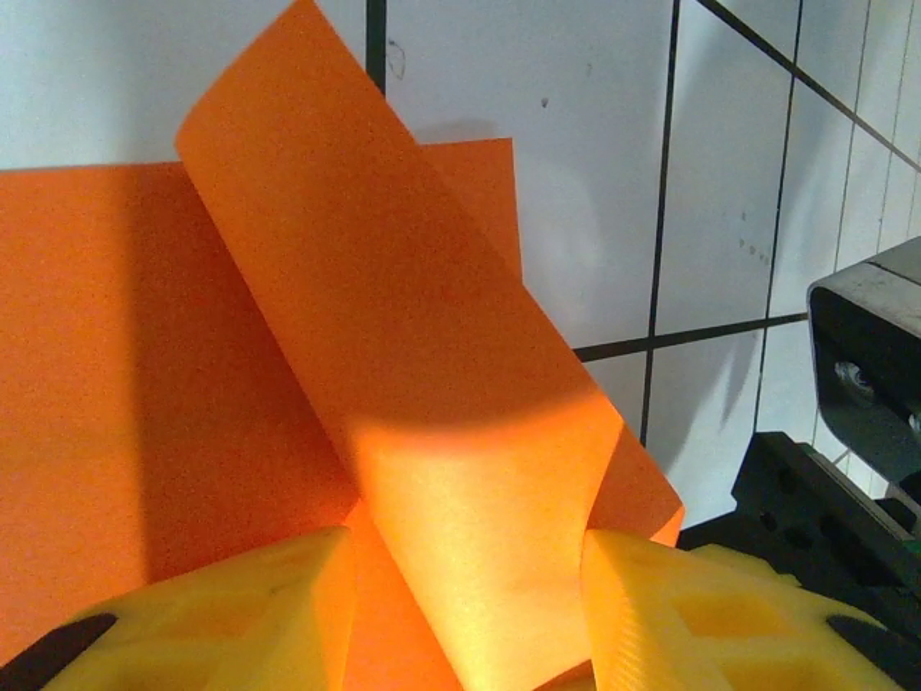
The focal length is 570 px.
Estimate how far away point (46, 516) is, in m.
0.069
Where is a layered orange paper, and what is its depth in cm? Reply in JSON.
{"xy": [164, 438], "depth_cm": 7.7}
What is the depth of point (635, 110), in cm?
14.6
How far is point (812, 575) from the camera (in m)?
0.128
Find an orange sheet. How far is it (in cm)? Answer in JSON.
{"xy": [395, 366], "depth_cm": 7.3}
